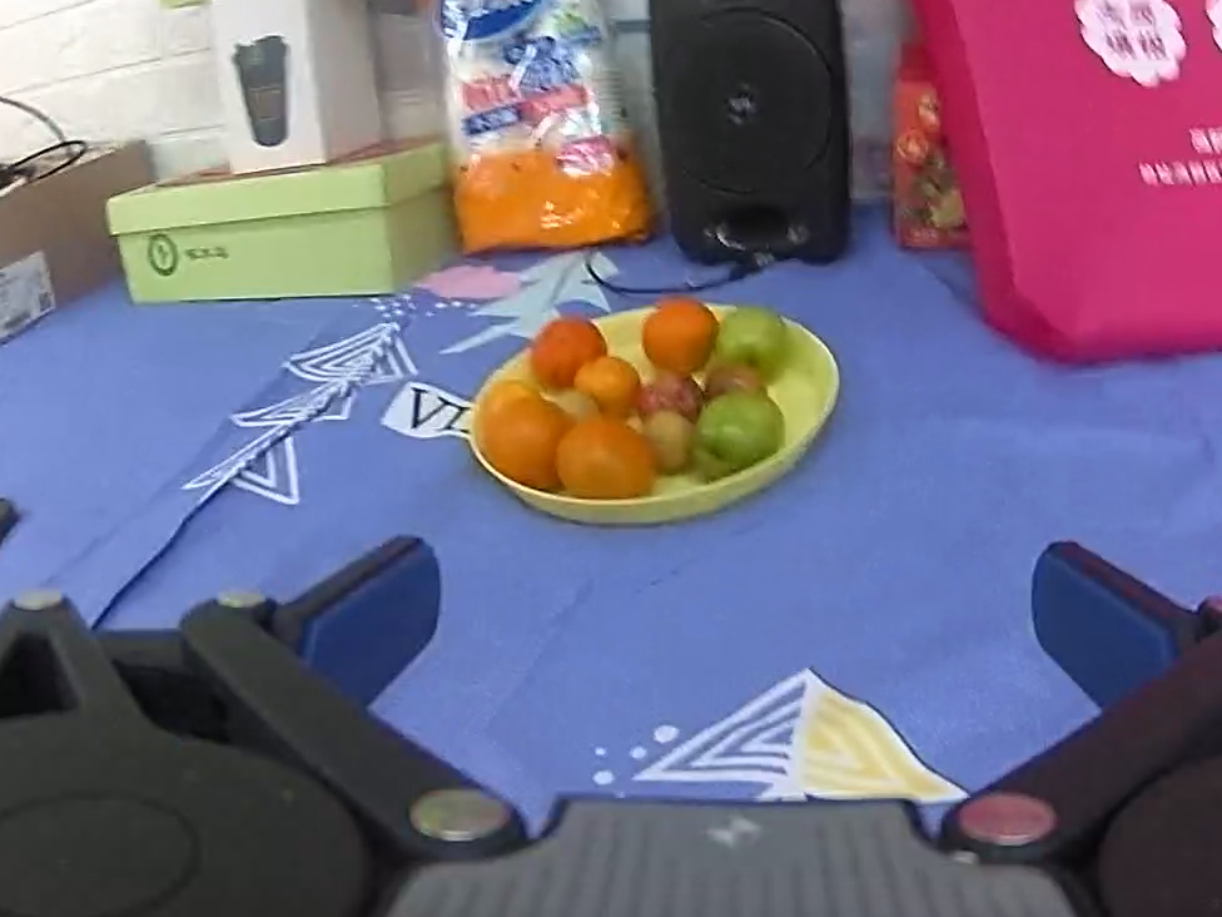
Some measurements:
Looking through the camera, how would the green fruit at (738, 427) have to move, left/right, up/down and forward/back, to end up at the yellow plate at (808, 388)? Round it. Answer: 0.04 m to the right, 0.01 m up and 0.06 m forward.
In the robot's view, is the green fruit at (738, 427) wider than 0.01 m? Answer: Yes.
